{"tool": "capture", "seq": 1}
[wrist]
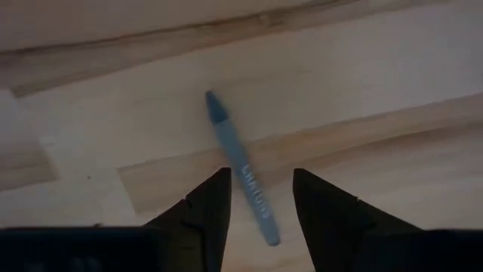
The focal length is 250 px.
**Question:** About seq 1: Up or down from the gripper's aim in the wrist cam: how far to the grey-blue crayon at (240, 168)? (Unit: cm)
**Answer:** up 0.1 centimeters

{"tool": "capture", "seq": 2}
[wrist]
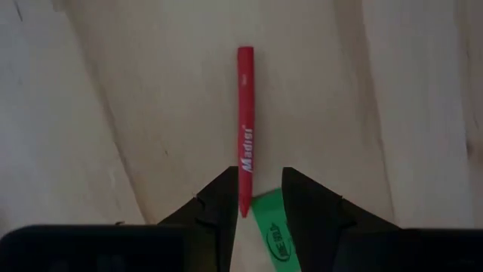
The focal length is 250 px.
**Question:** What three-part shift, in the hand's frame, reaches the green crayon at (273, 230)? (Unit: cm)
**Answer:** right 0.7 centimeters / down 4.2 centimeters / forward 1.7 centimeters

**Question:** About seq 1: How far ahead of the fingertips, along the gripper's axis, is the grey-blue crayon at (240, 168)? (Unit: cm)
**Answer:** 1.1 centimeters

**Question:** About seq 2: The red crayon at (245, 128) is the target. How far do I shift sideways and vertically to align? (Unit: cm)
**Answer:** left 0.9 centimeters / up 1.7 centimeters

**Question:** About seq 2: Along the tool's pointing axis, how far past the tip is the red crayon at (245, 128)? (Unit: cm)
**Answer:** 2.4 centimeters

